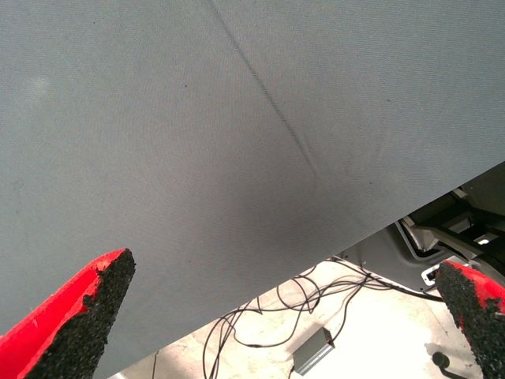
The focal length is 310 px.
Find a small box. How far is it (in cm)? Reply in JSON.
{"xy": [315, 349], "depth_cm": 135.2}
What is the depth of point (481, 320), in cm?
7.6
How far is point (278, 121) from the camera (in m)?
0.22
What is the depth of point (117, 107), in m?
0.21
